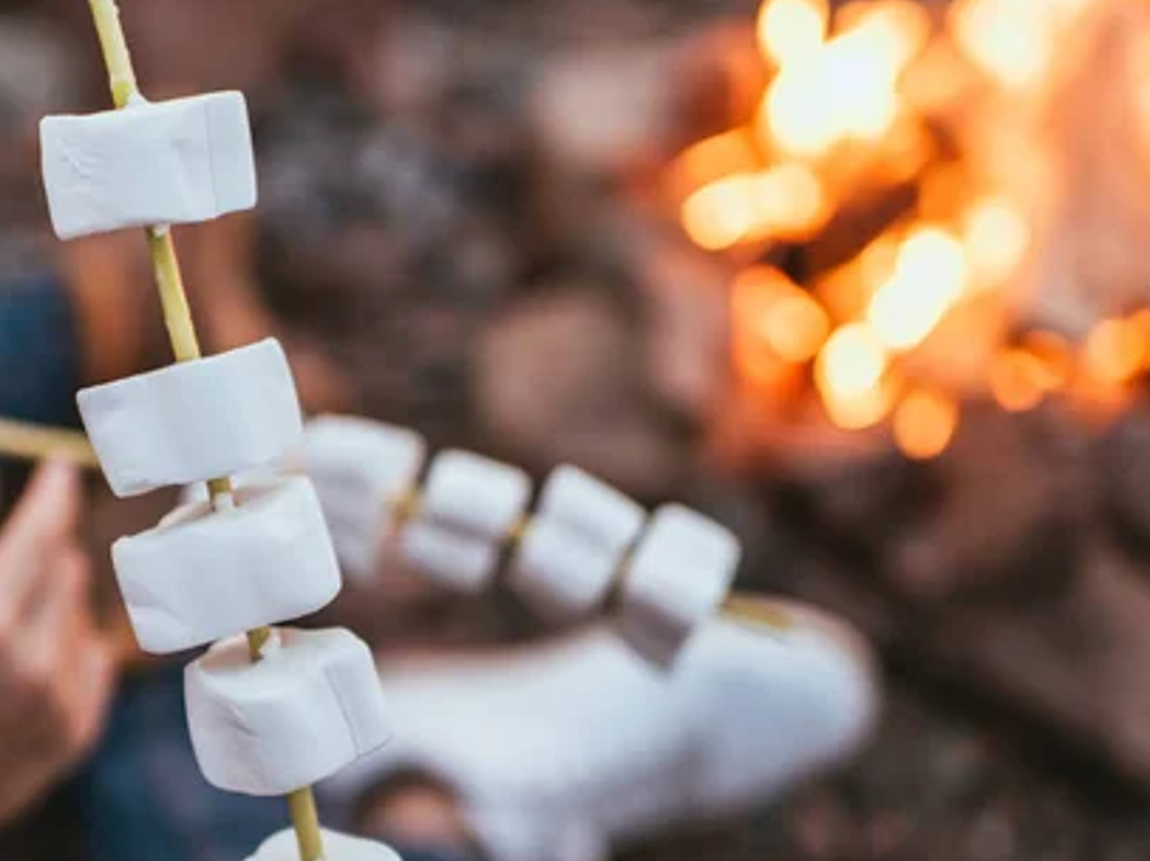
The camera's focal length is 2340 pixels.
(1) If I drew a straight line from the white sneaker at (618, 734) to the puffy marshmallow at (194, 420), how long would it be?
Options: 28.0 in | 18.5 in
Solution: 18.5 in
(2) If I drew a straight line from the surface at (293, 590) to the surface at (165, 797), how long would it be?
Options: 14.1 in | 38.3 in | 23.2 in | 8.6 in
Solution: 14.1 in
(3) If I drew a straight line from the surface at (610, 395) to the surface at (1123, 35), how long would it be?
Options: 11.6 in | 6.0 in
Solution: 11.6 in
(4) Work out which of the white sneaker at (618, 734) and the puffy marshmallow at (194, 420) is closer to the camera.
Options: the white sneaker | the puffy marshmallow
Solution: the puffy marshmallow
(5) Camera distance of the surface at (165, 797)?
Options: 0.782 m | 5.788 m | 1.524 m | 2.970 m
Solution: 0.782 m
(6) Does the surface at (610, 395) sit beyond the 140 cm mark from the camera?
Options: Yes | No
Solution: No
